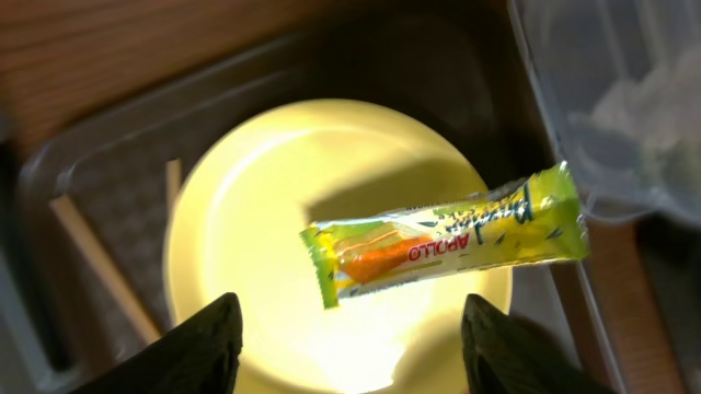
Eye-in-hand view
Question: Is the point at <372, 49> less than 40 centimetres from the camera? True or false?
Answer: true

Question: what depth is the point at <354, 270> at
Don't use digits.
Answer: eighteen centimetres

Question: Guess how far the point at <238, 84> is from the lens. Don't use digits.
Answer: twenty-one centimetres

Question: distance camera the point at <313, 314>
Don't use digits.
Answer: twenty-one centimetres

Question: I want to know how far the point at <20, 370> is from the camera. Don't use digits.
Answer: nineteen centimetres

Question: Please tell me the depth of the point at <518, 117> as seen from the camera. Don't use digits.
Answer: nineteen centimetres

Question: What is the distance between the camera and the point at <394, 69>? Don't use digits.
Answer: twenty centimetres

